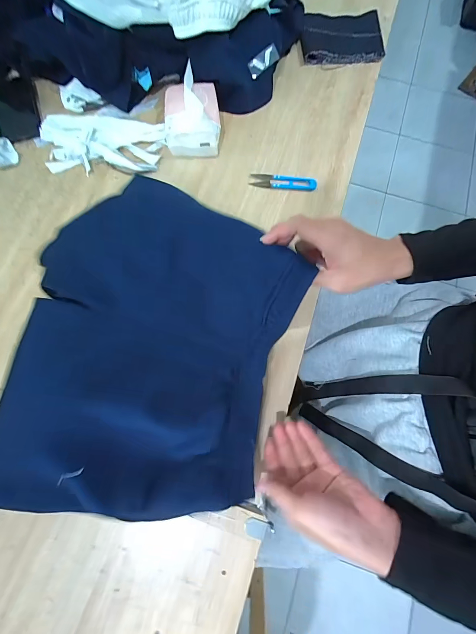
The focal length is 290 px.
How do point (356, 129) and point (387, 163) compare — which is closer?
point (356, 129)

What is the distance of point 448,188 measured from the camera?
62.00 inches

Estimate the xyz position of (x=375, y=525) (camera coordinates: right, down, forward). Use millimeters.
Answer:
(139, 210, 293)

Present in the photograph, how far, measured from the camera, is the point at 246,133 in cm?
56.8

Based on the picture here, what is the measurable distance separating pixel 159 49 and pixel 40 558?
834 millimetres

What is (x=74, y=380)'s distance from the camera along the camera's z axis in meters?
0.360

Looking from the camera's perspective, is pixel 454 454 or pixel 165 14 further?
pixel 165 14

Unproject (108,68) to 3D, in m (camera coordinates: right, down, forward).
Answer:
(-0.238, -0.458, 0.537)

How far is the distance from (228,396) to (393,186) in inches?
64.51

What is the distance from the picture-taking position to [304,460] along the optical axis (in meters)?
0.379

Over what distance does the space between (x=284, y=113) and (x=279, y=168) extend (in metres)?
0.135

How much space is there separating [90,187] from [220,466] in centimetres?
52.7

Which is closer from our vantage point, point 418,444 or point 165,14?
point 418,444

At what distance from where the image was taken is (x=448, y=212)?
1.576m

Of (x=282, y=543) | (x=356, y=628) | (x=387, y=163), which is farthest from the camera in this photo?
(x=387, y=163)

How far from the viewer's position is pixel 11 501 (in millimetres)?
331

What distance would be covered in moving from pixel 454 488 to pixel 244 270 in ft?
1.156

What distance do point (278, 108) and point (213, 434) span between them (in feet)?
2.024

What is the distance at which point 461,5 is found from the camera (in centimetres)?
171.9

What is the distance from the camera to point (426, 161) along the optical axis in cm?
160.0

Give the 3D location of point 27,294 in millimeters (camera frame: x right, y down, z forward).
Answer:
(-342, -37, 472)

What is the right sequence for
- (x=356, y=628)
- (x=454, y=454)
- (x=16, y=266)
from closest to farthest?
(x=454, y=454) → (x=16, y=266) → (x=356, y=628)

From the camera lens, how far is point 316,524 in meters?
0.298
